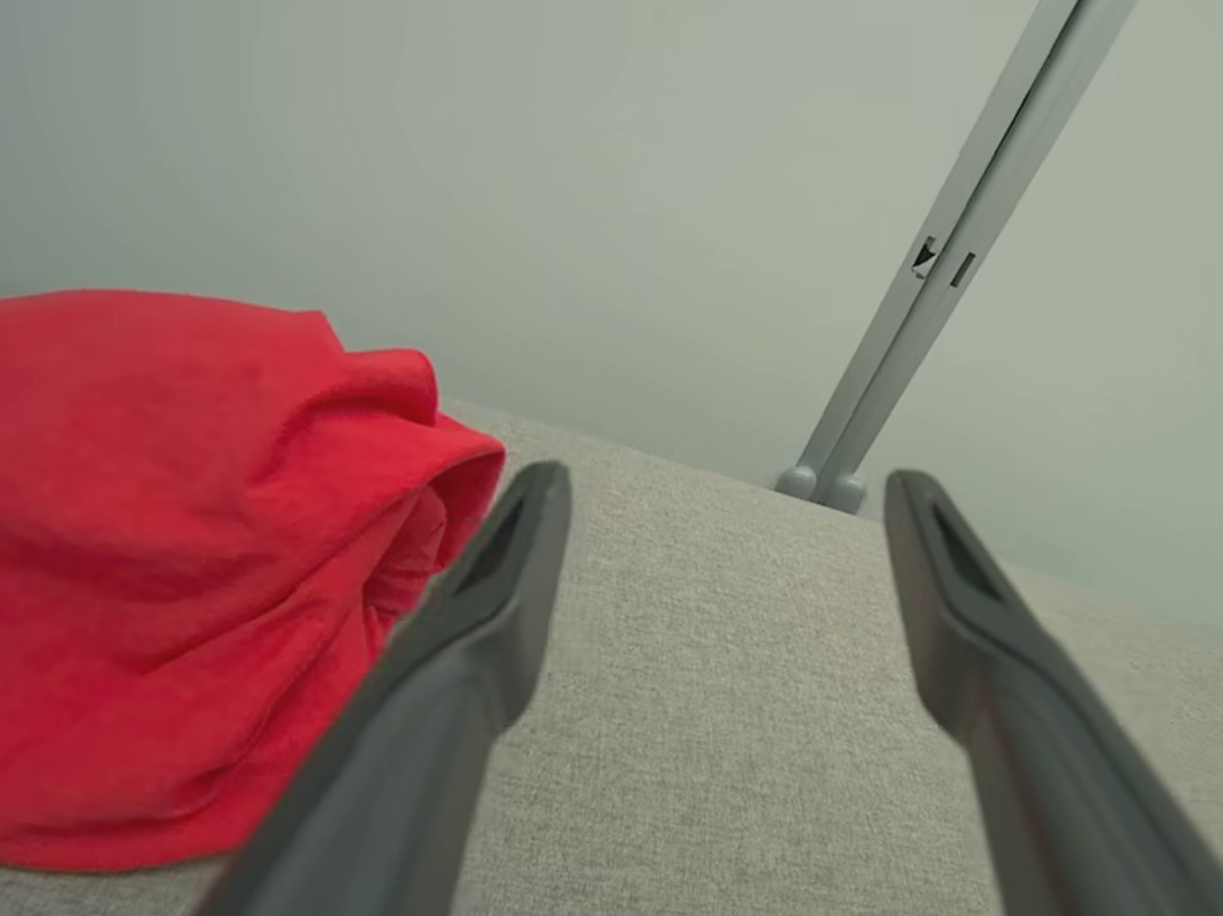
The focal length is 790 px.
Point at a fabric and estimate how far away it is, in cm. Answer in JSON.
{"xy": [65, 521], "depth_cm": 18.4}
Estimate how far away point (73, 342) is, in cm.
19.9
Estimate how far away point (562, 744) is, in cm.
25.0
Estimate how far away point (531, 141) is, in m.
0.558
